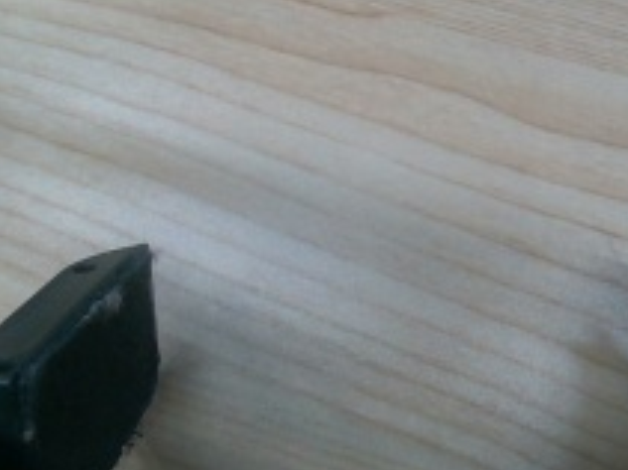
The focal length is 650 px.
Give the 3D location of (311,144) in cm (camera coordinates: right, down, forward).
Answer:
(0.0, -1.8, 12.7)

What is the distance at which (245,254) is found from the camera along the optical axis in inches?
4.53

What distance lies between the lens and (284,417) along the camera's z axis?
3.94 inches

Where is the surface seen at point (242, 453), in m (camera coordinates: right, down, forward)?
(-0.011, 0.033, 0.098)

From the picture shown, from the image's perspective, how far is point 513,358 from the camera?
0.342 feet

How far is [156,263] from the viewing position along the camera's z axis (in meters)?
0.12

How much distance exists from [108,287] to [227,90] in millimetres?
66

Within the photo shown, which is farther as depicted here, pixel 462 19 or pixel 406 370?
pixel 462 19

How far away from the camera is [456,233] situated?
11.6cm

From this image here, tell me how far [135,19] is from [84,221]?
5.1 centimetres

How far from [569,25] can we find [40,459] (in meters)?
0.13

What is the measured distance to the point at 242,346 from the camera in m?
0.11

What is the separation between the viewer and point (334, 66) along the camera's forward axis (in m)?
0.14

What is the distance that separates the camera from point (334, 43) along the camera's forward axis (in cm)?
14.0

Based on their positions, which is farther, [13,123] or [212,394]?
[13,123]

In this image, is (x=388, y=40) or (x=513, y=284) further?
(x=388, y=40)

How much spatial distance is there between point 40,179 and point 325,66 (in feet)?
0.20

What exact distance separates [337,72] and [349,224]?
3.6cm

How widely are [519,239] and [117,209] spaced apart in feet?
0.24

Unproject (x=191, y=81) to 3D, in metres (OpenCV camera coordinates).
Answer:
(-0.025, -0.031, 0.135)

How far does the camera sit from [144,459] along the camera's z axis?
0.10 m
